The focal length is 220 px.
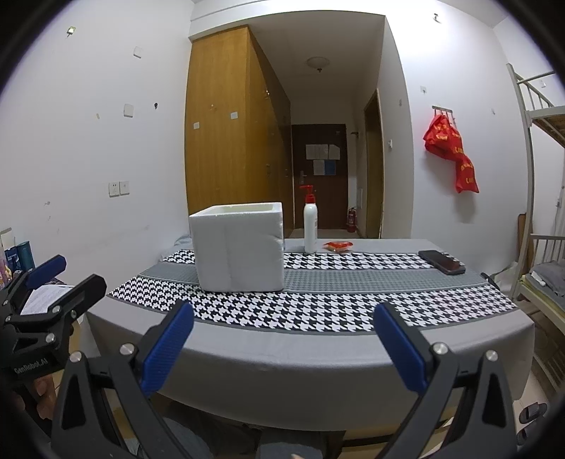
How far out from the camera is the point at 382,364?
0.221 m

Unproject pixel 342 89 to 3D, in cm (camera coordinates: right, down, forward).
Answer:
(101.2, -258.4, 295.9)

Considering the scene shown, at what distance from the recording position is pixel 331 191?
157.47 inches

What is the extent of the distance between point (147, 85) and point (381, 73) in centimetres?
213.5

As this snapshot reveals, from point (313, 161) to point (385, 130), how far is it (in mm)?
2186

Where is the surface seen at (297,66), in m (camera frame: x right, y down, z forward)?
(0.200, -2.343, 2.225)

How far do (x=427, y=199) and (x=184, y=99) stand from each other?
2.198 meters

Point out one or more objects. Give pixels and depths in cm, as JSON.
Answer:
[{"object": "small red packet", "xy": [338, 246], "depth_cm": 63.6}, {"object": "white pump bottle", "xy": [310, 228], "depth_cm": 62.1}, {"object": "houndstooth runner", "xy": [335, 307], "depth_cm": 36.0}, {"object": "dark phone", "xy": [441, 262], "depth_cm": 47.0}]

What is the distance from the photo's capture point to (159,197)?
141.7 cm

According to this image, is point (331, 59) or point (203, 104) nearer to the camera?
point (203, 104)

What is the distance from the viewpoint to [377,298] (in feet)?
1.232

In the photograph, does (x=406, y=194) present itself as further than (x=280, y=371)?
Yes

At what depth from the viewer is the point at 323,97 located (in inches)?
134.51

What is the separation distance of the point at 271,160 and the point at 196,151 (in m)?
0.979

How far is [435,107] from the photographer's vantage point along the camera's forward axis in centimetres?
110.4

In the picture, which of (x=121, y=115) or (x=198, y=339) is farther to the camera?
(x=121, y=115)

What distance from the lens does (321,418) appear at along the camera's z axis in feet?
0.799

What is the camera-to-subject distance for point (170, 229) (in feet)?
5.157
